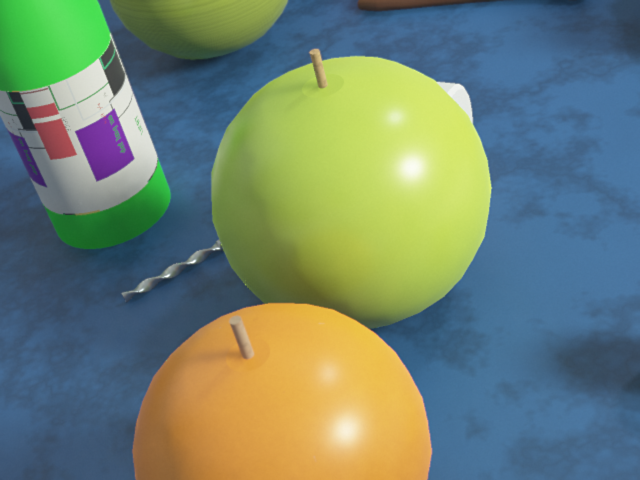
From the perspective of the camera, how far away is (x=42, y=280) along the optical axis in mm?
363

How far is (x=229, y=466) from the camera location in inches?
8.42

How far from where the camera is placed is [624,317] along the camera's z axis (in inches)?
11.58

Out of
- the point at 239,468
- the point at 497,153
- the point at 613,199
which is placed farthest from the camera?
the point at 497,153

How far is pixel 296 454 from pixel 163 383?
36 millimetres

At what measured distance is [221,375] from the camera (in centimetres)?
22.4

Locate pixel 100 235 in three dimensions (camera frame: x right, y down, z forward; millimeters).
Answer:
(-74, -2, 366)

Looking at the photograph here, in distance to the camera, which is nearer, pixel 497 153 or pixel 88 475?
pixel 88 475

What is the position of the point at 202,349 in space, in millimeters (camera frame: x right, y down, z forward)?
(-25, 23, 232)

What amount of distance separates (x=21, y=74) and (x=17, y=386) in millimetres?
93

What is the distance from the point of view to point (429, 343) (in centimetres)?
30.2

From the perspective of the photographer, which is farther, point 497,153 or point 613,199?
point 497,153

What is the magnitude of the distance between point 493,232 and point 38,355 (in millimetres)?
144

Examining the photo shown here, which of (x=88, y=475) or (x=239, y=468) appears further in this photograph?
(x=88, y=475)

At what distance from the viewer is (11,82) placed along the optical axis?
1.081 feet

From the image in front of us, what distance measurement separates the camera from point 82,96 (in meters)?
0.336

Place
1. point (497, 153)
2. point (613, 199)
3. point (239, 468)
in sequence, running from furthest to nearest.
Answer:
1. point (497, 153)
2. point (613, 199)
3. point (239, 468)

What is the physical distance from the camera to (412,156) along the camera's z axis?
26.9cm

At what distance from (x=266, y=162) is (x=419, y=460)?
0.282 feet

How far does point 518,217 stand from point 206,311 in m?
0.100

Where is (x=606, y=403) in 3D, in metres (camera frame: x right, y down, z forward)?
(0.072, 0.041, 0.273)

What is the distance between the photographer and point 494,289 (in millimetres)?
313

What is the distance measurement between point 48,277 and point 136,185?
0.042m
